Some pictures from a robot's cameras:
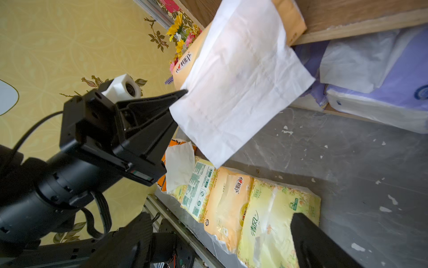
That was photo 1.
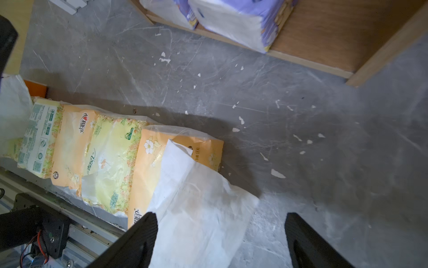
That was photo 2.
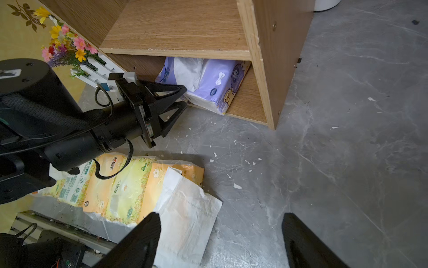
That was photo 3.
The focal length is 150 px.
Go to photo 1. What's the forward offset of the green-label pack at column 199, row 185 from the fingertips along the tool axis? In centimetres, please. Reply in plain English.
About 19.8 cm, forward only.
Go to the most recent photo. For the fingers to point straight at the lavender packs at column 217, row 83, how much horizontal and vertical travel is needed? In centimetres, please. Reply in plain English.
Roughly 0.3 cm left and 4.4 cm up.
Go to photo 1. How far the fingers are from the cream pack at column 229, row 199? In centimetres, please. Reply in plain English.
That's about 19.3 cm.
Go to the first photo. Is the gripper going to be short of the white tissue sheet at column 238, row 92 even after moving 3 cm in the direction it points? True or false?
true
